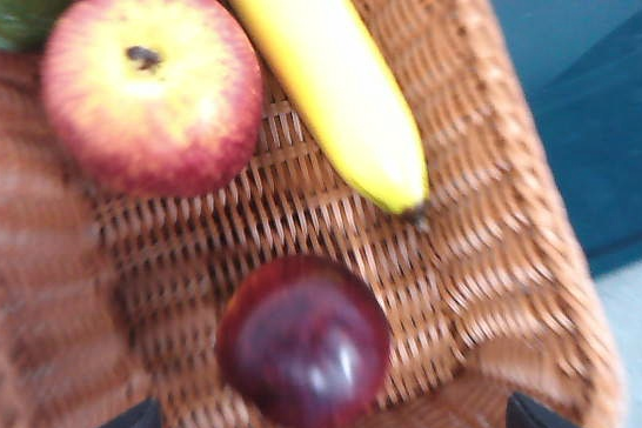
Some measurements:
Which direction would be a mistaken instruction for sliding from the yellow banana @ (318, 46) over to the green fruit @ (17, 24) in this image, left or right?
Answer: right
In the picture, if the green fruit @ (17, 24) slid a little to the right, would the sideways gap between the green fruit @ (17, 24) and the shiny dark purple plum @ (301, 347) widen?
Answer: no
